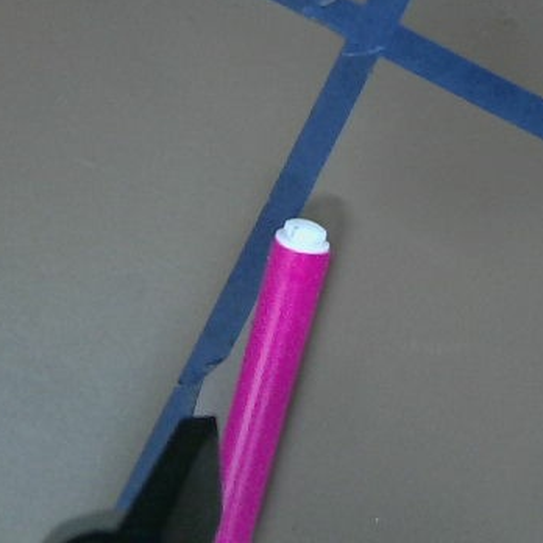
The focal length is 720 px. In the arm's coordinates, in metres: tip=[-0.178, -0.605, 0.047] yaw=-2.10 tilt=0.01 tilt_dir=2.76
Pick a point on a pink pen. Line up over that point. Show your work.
Pink pen: at (301, 250)
Spot straight below the gripper: (424, 352)
Gap right in the picture ≈ -0.032 m
Gap up in the picture ≈ 0.033 m
Picture right, in the arm's axes = (cos(yaw), sin(yaw)) = (cos(-2.10), sin(-2.10)) = (-0.505, -0.863)
Picture up, in the arm's axes = (-sin(yaw), cos(yaw)) = (0.863, -0.505)
Move = gap right · picture right + gap up · picture up = -0.032 · (-0.505, -0.863) + 0.033 · (0.863, -0.505) = (0.045, 0.011) m
Goal = tip + move = (-0.178, -0.605) + (0.045, 0.011) = (-0.133, -0.594) m
Length of the move = √(0.045² + 0.011²) = 0.046 m
Lined up to begin with (within 0.02 m)? 0.046 ≥ 0.02, so no
